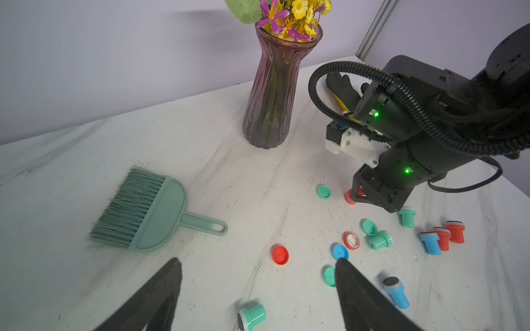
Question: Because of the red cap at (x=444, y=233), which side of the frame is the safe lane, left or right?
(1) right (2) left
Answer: 2

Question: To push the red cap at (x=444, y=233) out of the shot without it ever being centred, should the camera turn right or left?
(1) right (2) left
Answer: 2

